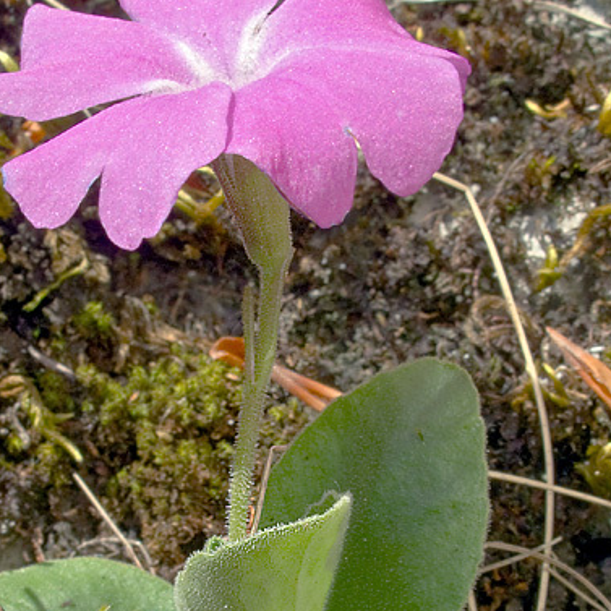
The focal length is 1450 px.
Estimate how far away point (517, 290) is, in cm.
10.5
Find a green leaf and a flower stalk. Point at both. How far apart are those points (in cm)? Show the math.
Green leaf: at (391, 514), depth ≈ 8.4 cm
Flower stalk: at (261, 334), depth ≈ 7.3 cm
Gap in the image plane ≈ 1.2 cm
Depth gap = 8.4 - 7.3 = 1.1 cm
Total distance = sqrt(gap in the image plane^2 + depth gap^2) = sqrt(1.2^2 + 1.1^2) = 1.6 cm
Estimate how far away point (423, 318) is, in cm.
10.4
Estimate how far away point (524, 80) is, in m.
0.11
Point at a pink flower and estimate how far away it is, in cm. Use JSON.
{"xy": [226, 93], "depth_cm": 6.7}
